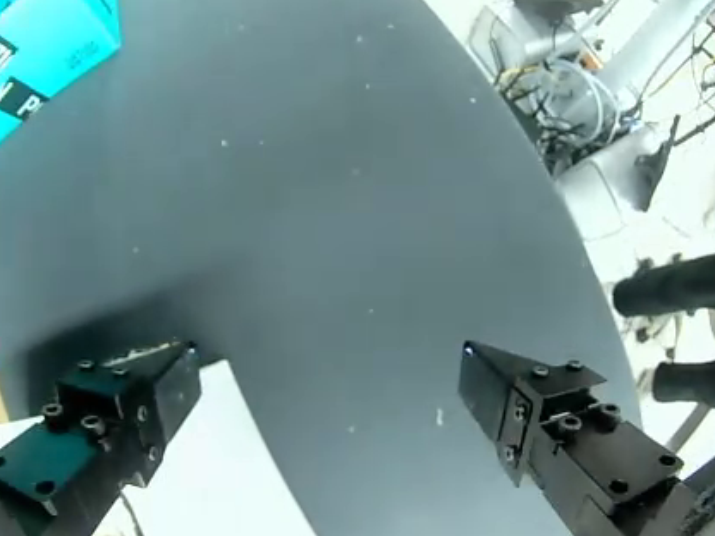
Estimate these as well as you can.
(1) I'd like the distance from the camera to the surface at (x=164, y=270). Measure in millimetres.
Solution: 296 mm
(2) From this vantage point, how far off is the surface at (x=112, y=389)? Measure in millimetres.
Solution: 60 mm
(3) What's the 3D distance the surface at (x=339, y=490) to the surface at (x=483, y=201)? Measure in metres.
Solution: 0.288 m
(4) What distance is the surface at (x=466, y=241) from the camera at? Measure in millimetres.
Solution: 309 mm
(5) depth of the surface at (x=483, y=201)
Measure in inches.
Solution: 12.4 in
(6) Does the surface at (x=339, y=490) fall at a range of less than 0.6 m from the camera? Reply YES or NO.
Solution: YES
